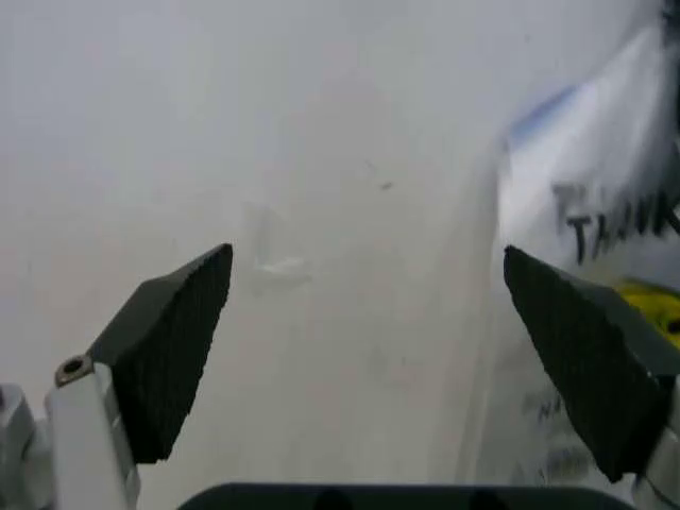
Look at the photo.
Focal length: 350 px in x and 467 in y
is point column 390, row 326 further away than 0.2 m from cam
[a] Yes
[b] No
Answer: a
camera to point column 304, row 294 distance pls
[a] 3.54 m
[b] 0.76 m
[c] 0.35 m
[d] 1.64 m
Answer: c
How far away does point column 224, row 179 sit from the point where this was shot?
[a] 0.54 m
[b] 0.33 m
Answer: b
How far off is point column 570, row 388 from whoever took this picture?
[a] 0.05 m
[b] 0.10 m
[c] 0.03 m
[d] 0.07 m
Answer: b
